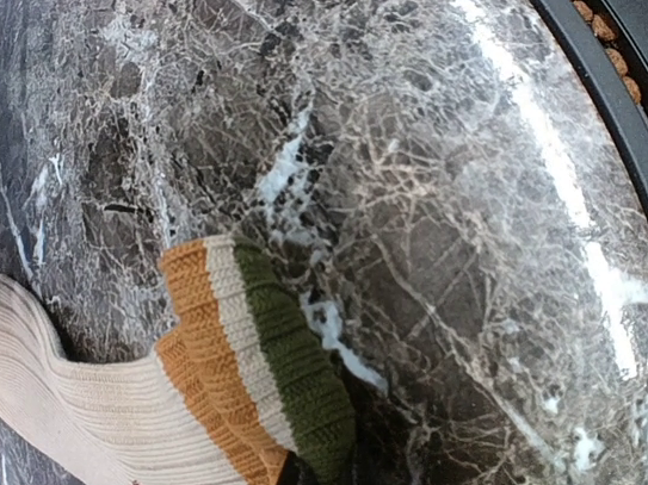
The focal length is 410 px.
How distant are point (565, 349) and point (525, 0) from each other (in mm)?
89

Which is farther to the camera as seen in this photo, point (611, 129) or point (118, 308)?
point (118, 308)

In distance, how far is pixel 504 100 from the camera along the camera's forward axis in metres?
0.09

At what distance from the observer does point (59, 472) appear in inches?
5.86

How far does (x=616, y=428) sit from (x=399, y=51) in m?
0.11

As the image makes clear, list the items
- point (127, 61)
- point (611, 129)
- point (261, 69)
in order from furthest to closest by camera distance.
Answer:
point (127, 61) → point (261, 69) → point (611, 129)

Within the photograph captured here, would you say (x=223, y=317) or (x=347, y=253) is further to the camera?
(x=347, y=253)

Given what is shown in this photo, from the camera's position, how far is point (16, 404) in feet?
0.47

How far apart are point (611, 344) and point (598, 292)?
13 millimetres

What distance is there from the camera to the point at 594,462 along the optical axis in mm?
77

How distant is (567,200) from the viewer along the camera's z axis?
0.274 ft

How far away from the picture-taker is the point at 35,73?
16.3 centimetres

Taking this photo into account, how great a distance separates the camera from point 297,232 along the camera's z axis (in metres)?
0.11

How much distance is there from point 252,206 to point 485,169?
0.06 metres

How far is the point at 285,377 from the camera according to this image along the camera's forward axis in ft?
0.27

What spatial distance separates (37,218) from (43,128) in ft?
0.14

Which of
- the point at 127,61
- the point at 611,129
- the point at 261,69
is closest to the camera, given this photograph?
the point at 611,129

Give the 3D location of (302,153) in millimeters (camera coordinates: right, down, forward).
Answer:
(-6, -24, 107)

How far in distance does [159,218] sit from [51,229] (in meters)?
0.07

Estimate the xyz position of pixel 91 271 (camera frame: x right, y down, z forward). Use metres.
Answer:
(-0.087, 0.011, 0.136)

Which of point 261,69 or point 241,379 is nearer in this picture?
point 241,379

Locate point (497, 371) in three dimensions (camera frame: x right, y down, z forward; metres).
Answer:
(0.041, 0.030, 0.088)

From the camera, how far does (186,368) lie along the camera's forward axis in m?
0.10
